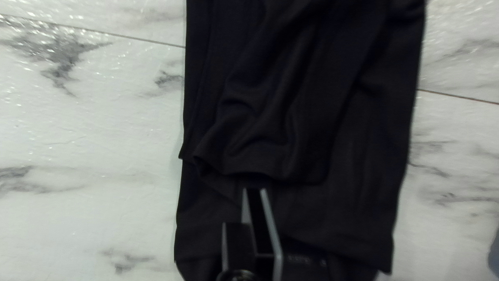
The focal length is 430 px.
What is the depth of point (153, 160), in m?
0.373
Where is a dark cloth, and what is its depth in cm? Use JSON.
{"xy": [303, 42], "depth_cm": 30.6}
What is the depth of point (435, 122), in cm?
35.6
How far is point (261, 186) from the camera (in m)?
0.339
